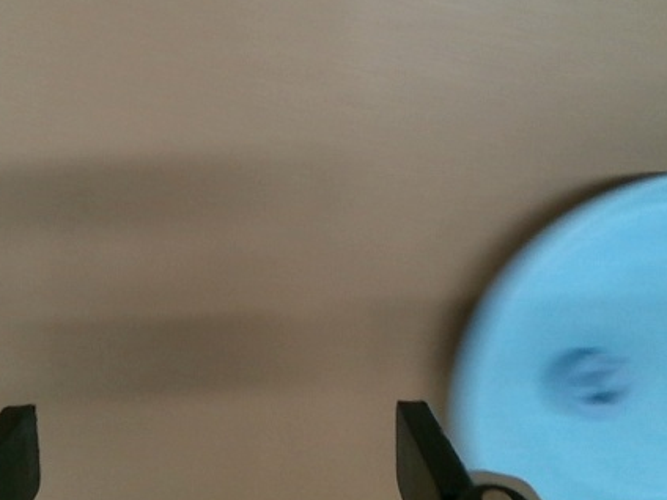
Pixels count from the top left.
lateral correction for the blue plate seen at (x=604, y=382) ... Right.
remaining end effector advance to the blue plate seen at (x=604, y=382) ... 10.1 cm.
